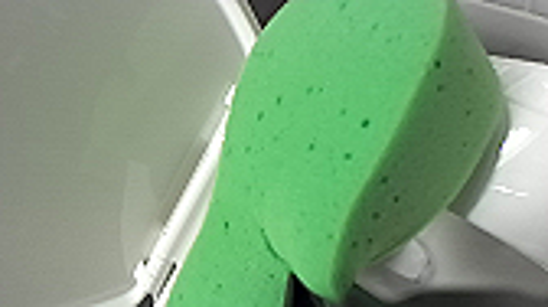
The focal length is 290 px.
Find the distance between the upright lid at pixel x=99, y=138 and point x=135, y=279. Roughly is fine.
Roughly 15 centimetres
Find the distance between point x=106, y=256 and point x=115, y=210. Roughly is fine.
Roughly 5 centimetres
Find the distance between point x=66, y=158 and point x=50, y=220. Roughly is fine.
Roughly 5 centimetres
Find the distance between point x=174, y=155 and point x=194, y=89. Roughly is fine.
Roughly 6 centimetres
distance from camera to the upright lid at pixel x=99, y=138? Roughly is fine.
Roughly 21 centimetres
